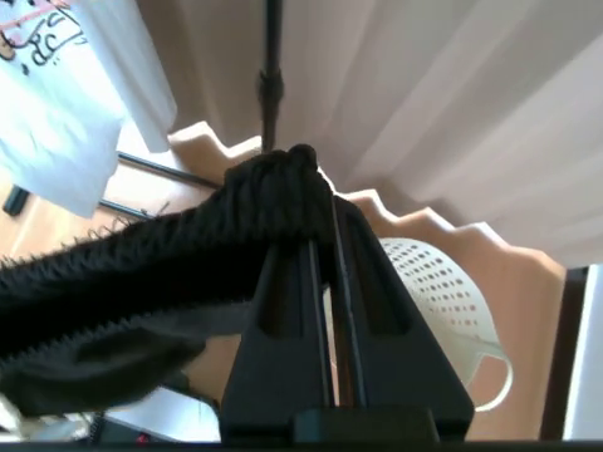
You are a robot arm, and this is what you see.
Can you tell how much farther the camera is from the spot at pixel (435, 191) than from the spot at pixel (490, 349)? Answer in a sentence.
The distance from the camera to the spot at pixel (435, 191) exceeds that to the spot at pixel (490, 349) by 149 mm.
